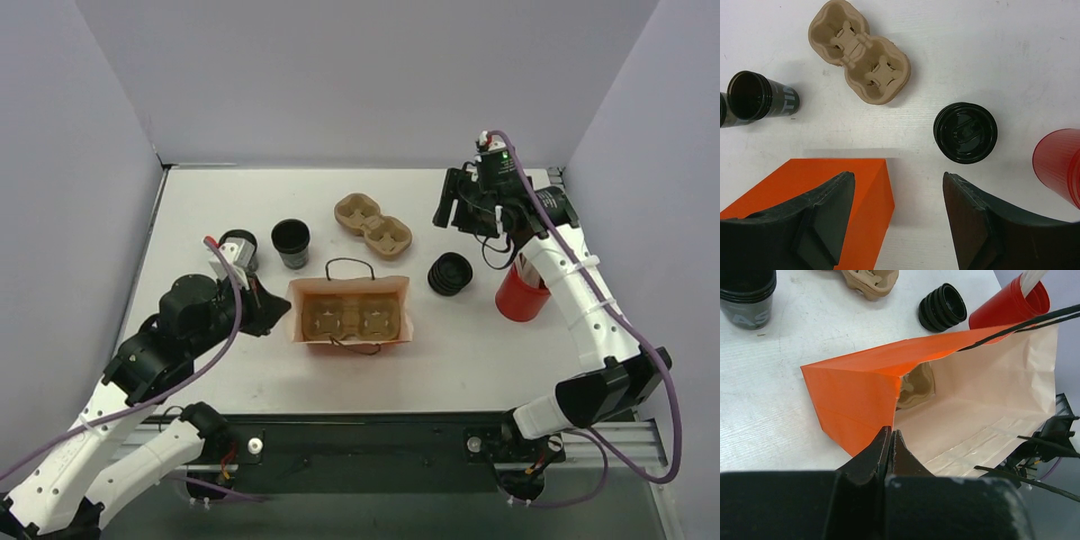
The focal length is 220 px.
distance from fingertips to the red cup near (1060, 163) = 23 cm
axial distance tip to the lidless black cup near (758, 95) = 24 cm
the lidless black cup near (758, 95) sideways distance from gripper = Left 26 cm
